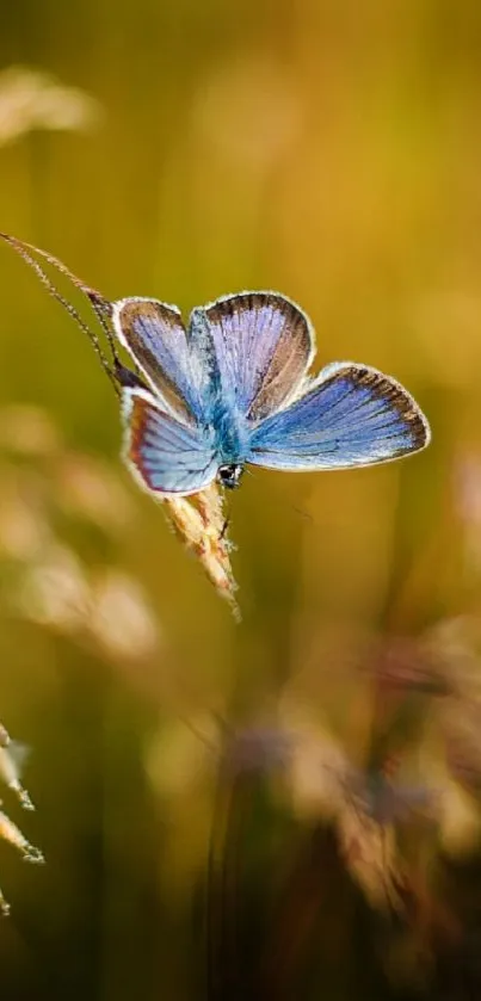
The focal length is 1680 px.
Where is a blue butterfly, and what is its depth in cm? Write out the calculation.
Position in the image: (250, 395)
Endpoints: (125, 378), (429, 428)
Size in pixels = √((429 − 125)² + (428 − 378)²) = 308 px
Real size ≈ 2.5 cm
Depth = focal length × real size ÷ size in pixels = 1680 × 2.5 ÷ 308 = 13.6 cm
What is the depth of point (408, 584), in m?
0.166
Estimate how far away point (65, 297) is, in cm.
15.4
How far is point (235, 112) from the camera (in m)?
0.155
